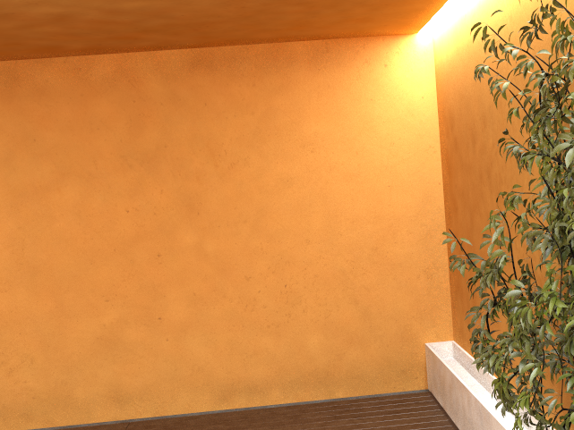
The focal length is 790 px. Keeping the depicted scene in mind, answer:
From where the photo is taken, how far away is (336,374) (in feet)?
21.9

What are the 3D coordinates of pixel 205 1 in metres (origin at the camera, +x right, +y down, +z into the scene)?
(-0.49, -1.31, 4.97)

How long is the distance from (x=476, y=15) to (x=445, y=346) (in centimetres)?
285

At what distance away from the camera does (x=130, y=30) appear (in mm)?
5701

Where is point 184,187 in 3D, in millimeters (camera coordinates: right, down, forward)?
(-832, -225, 6600)

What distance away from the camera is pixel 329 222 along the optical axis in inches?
261

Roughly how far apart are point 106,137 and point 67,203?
62 cm

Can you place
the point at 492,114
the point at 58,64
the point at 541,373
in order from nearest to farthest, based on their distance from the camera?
1. the point at 541,373
2. the point at 492,114
3. the point at 58,64

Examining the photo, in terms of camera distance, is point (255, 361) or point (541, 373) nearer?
point (541, 373)

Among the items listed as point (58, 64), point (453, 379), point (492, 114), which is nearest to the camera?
point (492, 114)

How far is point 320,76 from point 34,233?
2.65 metres

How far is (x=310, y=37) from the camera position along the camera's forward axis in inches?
254

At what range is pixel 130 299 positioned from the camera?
663 cm

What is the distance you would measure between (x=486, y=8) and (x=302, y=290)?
2.81 meters

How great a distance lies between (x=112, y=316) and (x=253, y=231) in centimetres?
136

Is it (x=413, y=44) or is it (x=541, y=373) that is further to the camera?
(x=413, y=44)

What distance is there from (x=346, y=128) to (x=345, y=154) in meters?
0.21

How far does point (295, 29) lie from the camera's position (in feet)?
19.8

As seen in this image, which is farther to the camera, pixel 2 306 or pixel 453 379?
pixel 2 306

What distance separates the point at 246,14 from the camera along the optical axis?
543cm

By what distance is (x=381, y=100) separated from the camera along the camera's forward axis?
6.59 m

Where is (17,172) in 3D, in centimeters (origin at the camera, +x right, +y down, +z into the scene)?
(-216, -34, 658)

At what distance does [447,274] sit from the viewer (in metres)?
6.66
